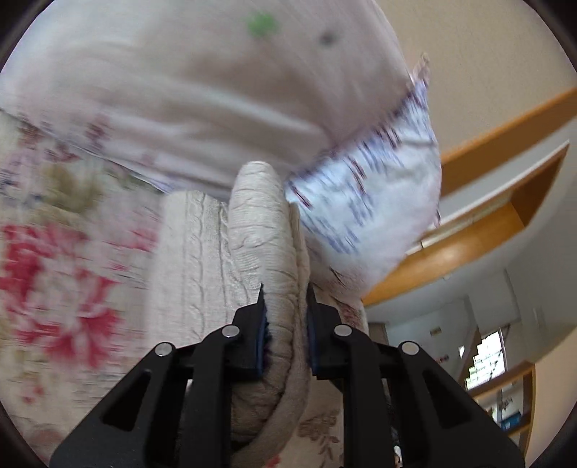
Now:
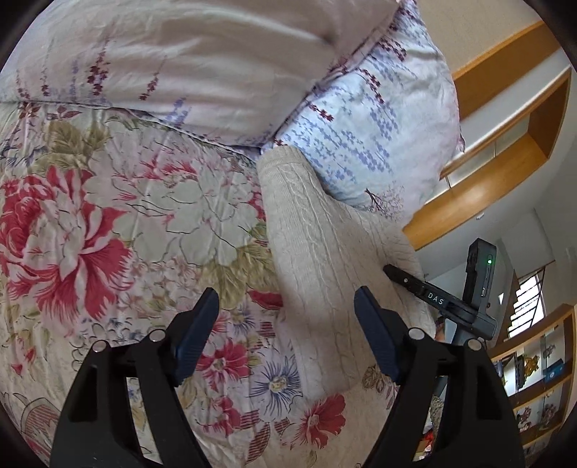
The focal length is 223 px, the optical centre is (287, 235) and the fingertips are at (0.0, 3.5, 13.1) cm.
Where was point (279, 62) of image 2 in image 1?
[270, 149]
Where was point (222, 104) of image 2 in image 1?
[212, 185]
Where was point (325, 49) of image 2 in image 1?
[319, 136]
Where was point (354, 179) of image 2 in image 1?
[320, 259]
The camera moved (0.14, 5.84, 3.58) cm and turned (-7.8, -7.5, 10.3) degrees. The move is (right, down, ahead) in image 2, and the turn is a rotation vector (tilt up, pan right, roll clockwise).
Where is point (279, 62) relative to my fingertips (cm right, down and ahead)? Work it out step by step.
Match in image 1: (270, 149)
Lens distortion: too large to triangulate
Depth by eye ≈ 17.5 cm
Right of the camera ≈ -0.8 cm
Down from the camera ≈ -17.6 cm
From the fingertips = (right, down, depth) − fingertips = (-0.8, -17.6, 17.5) − (0.0, 3.5, 13.1) = (-0.8, -21.1, 4.4) cm
Is that point where the fingertips would close? no
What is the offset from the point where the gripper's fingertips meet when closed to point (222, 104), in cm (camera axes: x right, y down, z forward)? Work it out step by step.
Match in image 1: (212, 185)
Lens distortion: too large to triangulate
Depth by eye ≈ 18.7 cm
Right of the camera ≈ -6.5 cm
Down from the camera ≈ -13.1 cm
From the fingertips = (right, down, depth) − fingertips = (-6.5, -13.1, 18.7) − (0.0, 3.5, 13.1) = (-6.5, -16.6, 5.6) cm
Is that point where the fingertips would close? no
